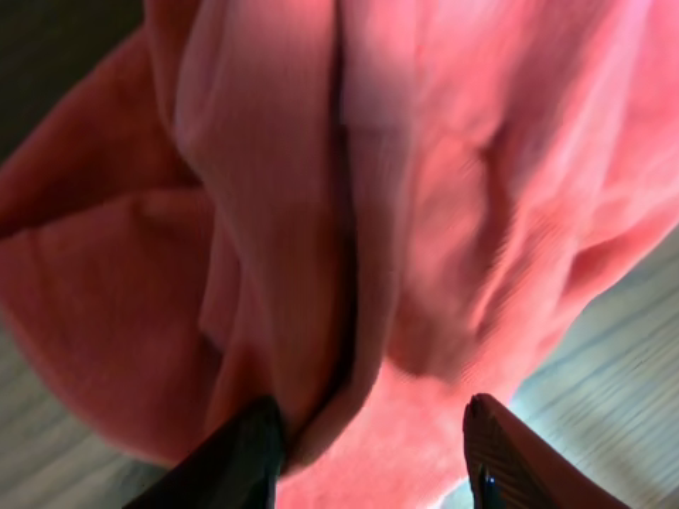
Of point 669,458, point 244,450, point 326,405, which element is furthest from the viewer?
point 669,458

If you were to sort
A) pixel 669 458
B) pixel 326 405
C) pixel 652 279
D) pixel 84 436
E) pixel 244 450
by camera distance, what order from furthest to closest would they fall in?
pixel 669 458, pixel 652 279, pixel 84 436, pixel 326 405, pixel 244 450

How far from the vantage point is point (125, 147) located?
0.106 meters

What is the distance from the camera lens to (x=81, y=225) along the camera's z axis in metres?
0.107

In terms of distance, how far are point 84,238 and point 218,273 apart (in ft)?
0.101

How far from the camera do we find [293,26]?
0.075m

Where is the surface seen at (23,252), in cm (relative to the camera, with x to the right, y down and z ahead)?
(-6.9, 0.0, 10.5)

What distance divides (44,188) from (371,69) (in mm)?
76

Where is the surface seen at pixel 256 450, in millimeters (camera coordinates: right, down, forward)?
(-14, 33, 79)

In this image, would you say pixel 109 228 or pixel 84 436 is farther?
pixel 84 436

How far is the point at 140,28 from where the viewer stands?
0.102m

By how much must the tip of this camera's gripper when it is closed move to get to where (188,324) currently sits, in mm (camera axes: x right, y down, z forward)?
(-43, -17, 19)

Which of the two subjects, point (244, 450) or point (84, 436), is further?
point (84, 436)

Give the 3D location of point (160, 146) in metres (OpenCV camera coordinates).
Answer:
(-0.040, -0.025, 0.108)

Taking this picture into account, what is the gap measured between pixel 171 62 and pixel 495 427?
94mm

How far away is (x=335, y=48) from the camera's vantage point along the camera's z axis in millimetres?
78

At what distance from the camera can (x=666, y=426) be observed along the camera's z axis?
0.183 m

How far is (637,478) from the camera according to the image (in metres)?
0.190

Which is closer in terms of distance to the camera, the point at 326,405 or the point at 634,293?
the point at 326,405

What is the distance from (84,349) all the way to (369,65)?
9.0 centimetres

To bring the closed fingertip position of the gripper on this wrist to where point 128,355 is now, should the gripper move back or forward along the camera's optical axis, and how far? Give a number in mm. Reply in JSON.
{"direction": "forward", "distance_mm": 18}

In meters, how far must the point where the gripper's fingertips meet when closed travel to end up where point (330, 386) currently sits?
0.010

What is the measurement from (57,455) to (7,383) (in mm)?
26

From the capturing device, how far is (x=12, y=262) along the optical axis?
4.11 inches

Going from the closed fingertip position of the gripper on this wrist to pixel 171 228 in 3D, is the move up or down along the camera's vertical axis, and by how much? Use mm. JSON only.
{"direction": "up", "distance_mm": 40}

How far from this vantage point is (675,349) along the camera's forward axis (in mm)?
170

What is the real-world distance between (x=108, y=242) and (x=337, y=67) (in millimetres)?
67
